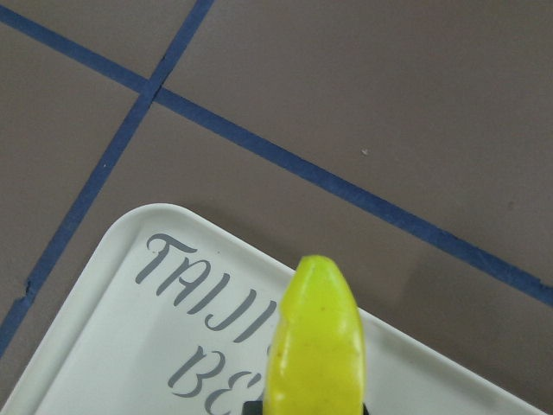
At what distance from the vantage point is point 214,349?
0.682 feet

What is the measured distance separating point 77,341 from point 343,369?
0.500 feet

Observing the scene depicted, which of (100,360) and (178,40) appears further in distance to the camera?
(178,40)

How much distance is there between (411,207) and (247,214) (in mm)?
88

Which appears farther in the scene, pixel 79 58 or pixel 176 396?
pixel 79 58

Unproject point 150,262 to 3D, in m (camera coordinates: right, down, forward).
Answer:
(-0.069, 0.029, 0.219)

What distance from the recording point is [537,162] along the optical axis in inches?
8.21

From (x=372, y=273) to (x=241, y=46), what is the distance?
0.493ft

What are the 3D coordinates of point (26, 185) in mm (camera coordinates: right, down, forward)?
(-149, -14, 238)

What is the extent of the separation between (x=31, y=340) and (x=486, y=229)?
0.827ft

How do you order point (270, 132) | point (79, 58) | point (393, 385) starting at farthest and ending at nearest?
point (79, 58), point (270, 132), point (393, 385)

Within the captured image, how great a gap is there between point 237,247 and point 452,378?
123 mm

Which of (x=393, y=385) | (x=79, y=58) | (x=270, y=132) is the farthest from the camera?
(x=79, y=58)

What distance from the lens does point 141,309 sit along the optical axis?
0.707 feet

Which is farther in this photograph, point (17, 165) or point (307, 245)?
point (17, 165)

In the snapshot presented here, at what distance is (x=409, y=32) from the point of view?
0.227 meters

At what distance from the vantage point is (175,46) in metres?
0.242

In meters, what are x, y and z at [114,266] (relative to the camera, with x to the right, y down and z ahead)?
(-0.089, 0.031, 0.220)

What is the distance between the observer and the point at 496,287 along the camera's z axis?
20.1 centimetres

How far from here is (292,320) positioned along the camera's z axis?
5.60 inches

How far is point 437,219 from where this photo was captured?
209mm

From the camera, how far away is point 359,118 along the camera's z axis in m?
0.222

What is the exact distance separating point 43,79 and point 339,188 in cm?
19.4
